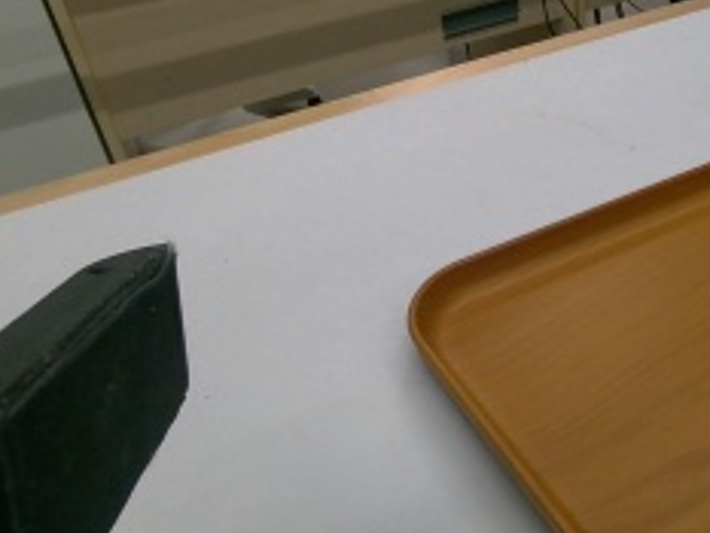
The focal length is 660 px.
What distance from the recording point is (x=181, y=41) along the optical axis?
1.329 meters

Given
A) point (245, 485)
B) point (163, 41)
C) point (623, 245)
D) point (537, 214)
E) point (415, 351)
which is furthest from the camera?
point (163, 41)

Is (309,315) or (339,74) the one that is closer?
(309,315)

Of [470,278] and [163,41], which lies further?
[163,41]

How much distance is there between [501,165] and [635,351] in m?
0.154

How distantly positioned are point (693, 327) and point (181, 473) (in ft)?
0.543

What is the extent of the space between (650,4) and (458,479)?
69.44 inches

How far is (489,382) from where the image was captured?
0.677ft

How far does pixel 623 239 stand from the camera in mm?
254

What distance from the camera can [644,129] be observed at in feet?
1.117

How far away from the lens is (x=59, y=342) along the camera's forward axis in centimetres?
7.2

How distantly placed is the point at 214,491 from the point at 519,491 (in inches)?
3.37

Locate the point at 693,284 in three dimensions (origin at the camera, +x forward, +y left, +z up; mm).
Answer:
(224, -119, -7)

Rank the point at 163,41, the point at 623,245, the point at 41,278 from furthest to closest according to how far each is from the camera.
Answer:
the point at 163,41
the point at 41,278
the point at 623,245

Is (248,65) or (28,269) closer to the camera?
(28,269)

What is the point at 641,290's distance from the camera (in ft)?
0.743

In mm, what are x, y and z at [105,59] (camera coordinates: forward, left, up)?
(1304, 484, 405)

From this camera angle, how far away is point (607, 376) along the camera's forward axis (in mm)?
197

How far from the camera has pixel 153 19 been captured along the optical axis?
1294mm

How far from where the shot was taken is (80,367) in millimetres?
72

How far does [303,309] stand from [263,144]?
0.614 feet

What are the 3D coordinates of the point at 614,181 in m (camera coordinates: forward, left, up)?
(0.299, -0.122, 0.040)

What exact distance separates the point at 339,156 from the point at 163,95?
3.605ft
